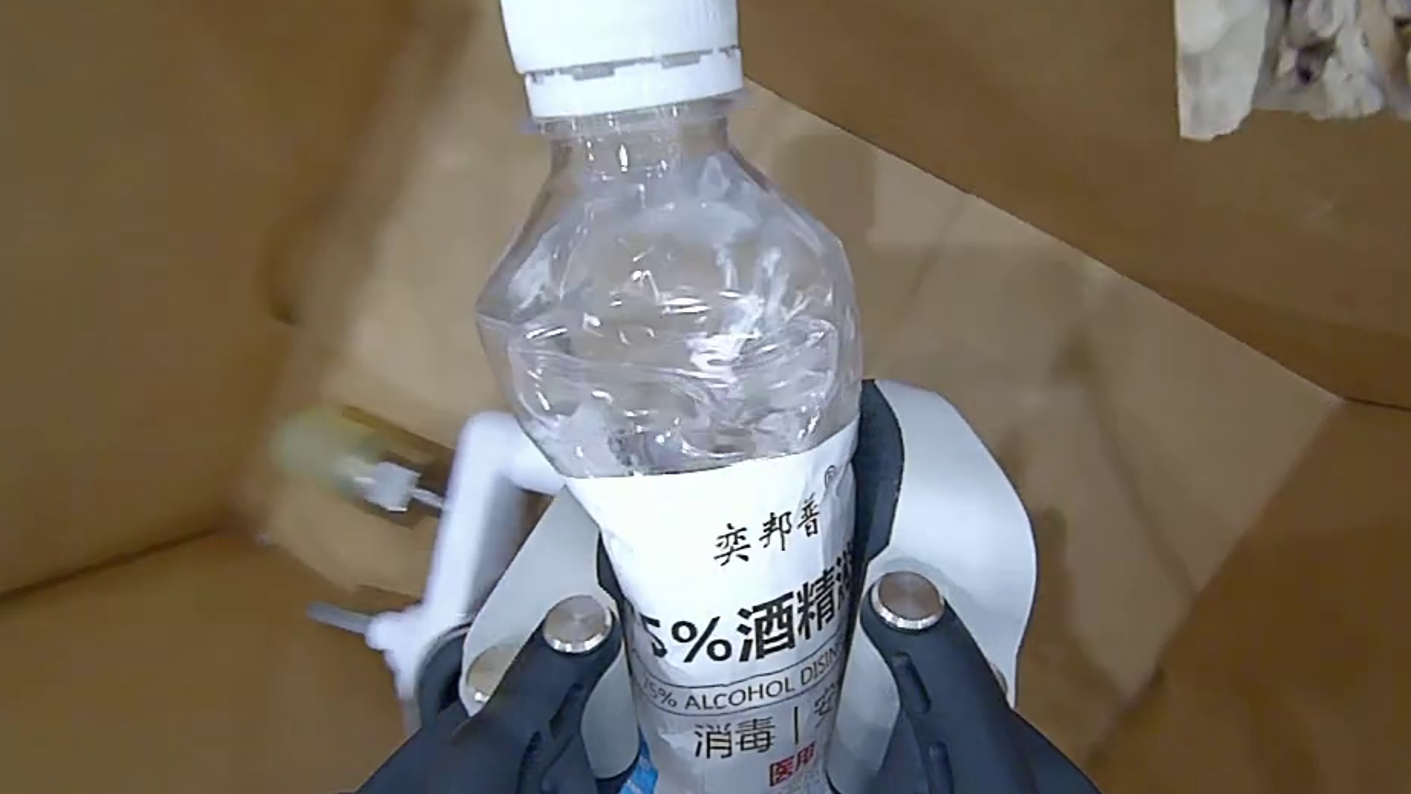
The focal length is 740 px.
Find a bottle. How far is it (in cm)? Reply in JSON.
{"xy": [672, 315], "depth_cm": 8.0}
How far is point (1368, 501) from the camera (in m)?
0.160
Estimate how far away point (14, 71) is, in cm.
13.5
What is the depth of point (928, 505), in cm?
9.8
